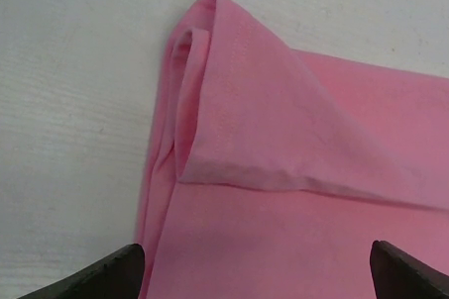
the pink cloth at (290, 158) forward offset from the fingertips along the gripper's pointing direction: 75 millimeters
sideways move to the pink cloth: 15 millimeters to the right
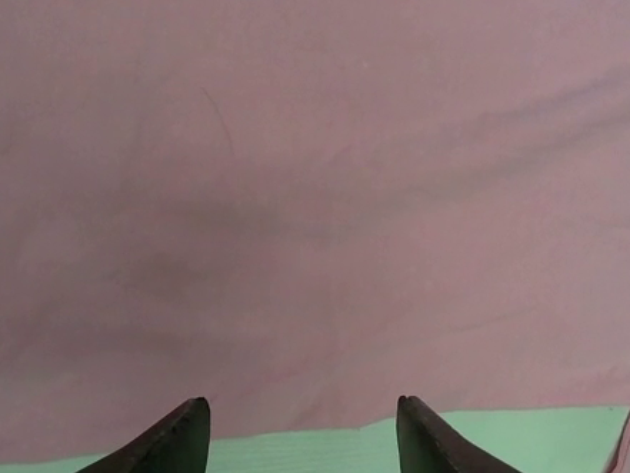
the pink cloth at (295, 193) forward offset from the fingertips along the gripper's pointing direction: 88 millimeters
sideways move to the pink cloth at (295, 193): 6 millimeters to the left
